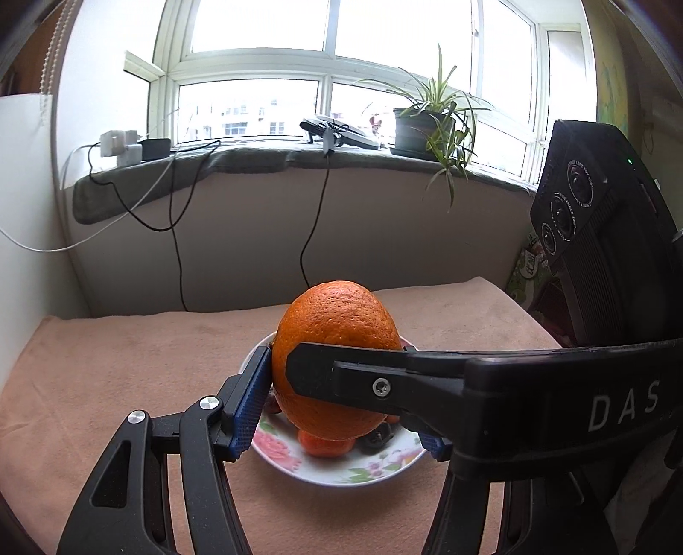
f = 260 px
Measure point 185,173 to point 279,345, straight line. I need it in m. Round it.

Measured point to point, point 185,173 and point 279,345 are 0.37 metres apart.

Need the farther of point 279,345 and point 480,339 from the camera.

Measured from the camera, the farther of point 279,345 and point 480,339 is point 480,339.

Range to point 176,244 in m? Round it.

Point 176,244 sits 0.38 metres from the camera.

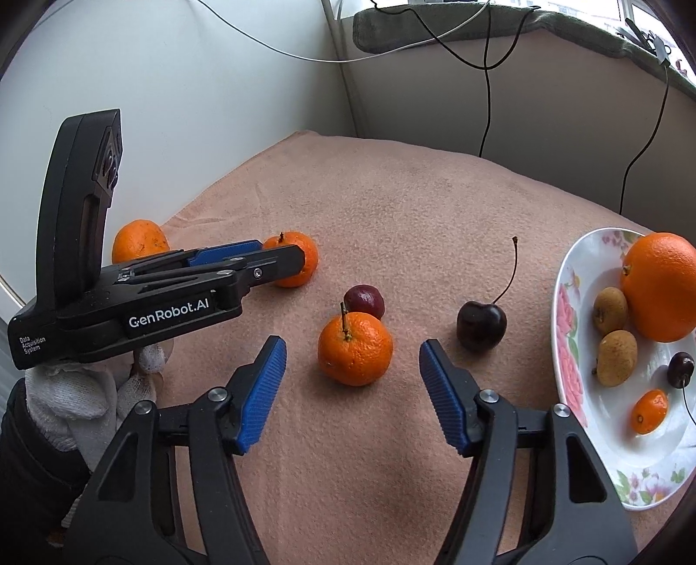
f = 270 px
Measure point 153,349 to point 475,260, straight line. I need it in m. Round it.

Measured point to point, point 153,349 and point 475,260 are 0.20 metres apart.

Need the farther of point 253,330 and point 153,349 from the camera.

Measured from the camera, the farther of point 253,330 and point 153,349 is point 253,330.

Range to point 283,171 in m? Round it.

Point 283,171 sits 0.31 metres from the camera.

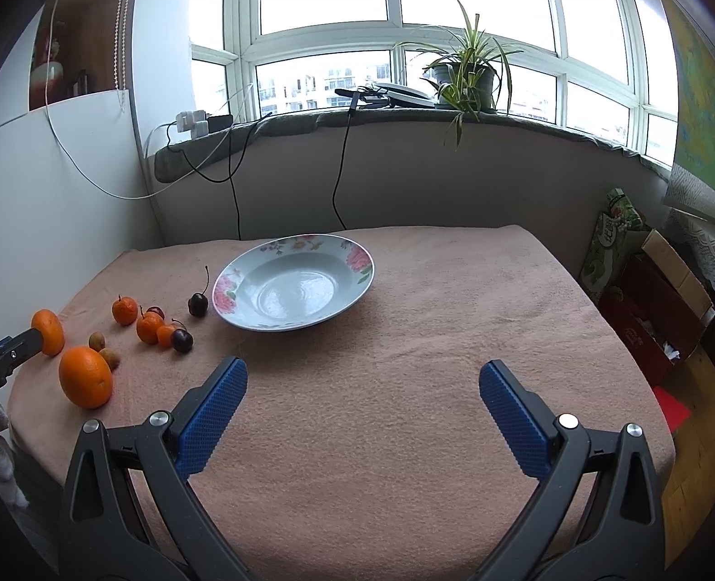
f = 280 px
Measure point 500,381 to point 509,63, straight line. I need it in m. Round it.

Measured point to point, point 500,381 and point 509,63 are 1.50 metres apart.

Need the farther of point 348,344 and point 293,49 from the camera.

Measured from the camera, the farther of point 348,344 and point 293,49 is point 293,49.

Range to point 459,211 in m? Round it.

Point 459,211 sits 0.55 metres from the camera.

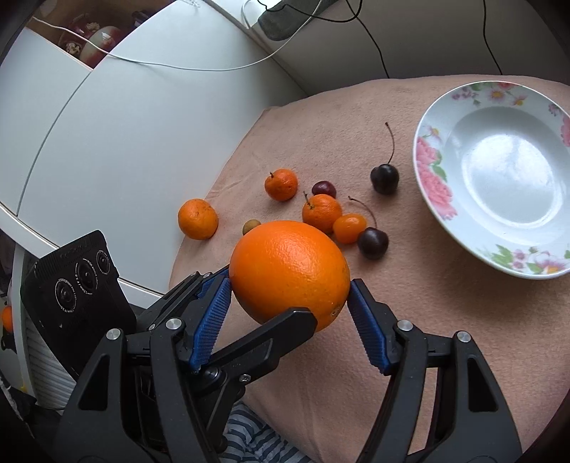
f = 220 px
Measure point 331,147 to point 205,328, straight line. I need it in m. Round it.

Measured point to point, point 331,147 and point 205,328 are 0.24 metres apart.

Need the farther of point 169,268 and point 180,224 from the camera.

Measured from the camera, the farther of point 169,268 and point 180,224 is point 169,268.

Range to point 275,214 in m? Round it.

Point 275,214 sits 0.27 metres from the camera.

